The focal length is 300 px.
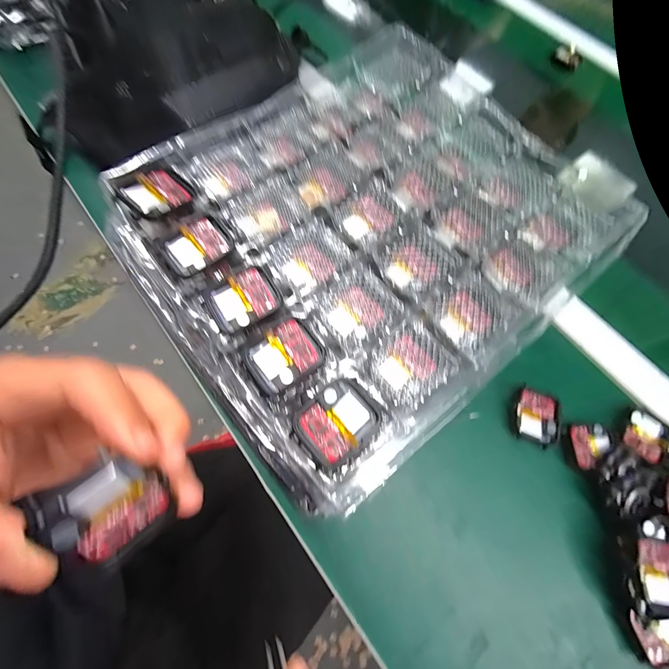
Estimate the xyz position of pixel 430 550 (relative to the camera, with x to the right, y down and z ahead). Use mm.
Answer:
(72, 161, 222)

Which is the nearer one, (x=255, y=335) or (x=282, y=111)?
(x=255, y=335)

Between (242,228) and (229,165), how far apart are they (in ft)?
0.214

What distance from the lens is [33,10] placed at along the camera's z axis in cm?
36.3

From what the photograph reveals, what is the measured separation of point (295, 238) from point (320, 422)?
0.130m

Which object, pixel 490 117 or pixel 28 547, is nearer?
pixel 28 547

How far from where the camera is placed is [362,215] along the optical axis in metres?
0.226

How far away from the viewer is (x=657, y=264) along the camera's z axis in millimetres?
572

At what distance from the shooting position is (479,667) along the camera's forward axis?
7.76 inches

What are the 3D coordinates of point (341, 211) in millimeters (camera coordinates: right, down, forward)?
(5, -94, 227)

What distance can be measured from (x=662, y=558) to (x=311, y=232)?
1.090 feet

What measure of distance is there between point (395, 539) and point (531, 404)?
0.519ft

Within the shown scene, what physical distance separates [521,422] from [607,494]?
0.071 m

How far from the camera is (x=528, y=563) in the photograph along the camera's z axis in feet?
0.720

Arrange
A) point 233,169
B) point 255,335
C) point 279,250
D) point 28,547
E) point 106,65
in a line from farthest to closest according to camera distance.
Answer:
point 106,65 → point 233,169 → point 279,250 → point 255,335 → point 28,547

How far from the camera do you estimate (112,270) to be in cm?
107.8

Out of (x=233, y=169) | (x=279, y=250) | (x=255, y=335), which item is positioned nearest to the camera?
(x=255, y=335)

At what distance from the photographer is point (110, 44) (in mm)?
261

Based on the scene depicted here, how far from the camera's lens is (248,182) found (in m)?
0.229

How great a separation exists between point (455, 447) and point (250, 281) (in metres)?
0.212

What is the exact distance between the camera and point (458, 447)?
25.1cm

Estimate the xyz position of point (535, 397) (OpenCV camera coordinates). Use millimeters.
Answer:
(174, 55, 257)

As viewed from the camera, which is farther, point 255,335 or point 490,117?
point 490,117
